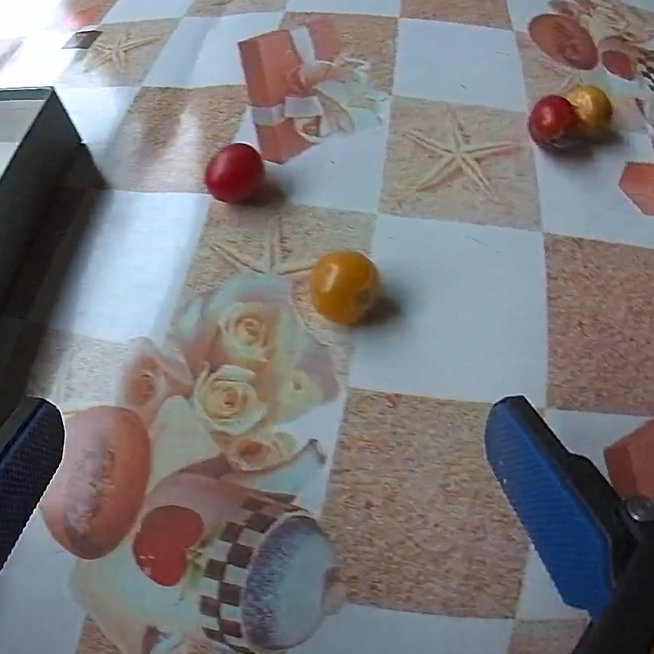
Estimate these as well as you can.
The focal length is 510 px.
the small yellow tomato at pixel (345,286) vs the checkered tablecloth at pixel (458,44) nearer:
the small yellow tomato
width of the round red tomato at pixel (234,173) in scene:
23 mm
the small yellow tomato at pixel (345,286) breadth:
22 mm
